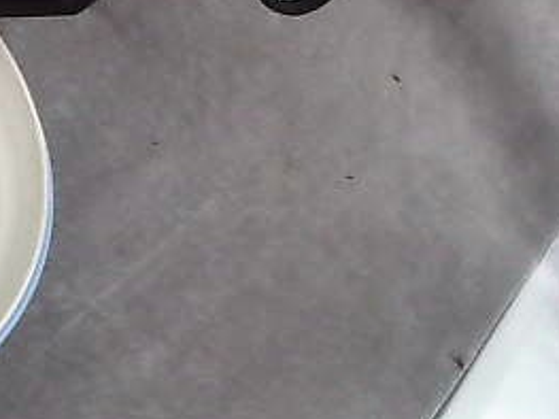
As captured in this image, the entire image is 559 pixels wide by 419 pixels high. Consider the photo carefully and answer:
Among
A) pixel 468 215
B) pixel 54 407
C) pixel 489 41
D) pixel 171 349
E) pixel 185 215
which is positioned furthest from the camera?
pixel 489 41

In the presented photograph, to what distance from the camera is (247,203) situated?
1.448 ft

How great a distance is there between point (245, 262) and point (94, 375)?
0.305ft

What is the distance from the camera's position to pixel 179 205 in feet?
1.38

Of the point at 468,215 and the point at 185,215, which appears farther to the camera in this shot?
the point at 468,215

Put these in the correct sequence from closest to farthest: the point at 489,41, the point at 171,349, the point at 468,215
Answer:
the point at 171,349 < the point at 468,215 < the point at 489,41

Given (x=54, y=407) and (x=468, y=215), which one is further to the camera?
(x=468, y=215)

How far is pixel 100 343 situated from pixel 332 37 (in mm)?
229

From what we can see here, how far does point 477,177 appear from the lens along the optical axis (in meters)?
0.54

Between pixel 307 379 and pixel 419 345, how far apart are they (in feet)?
0.23

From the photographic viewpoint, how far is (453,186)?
525 millimetres

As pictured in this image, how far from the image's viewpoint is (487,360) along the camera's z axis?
483 mm

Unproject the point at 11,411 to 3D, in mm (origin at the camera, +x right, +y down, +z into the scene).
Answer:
(-97, 73, 341)

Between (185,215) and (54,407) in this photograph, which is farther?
(185,215)

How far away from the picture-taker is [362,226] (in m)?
0.47

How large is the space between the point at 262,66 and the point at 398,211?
99 mm

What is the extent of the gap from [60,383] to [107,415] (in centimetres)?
2.2

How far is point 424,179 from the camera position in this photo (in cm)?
51.5

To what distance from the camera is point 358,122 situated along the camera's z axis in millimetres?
505

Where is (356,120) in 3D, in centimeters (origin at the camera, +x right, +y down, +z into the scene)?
(3.9, -4.6, 50.5)

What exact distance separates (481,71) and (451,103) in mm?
41

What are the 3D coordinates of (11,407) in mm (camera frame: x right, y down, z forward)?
(-97, 71, 342)

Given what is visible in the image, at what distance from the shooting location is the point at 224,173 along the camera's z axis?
1.449 ft
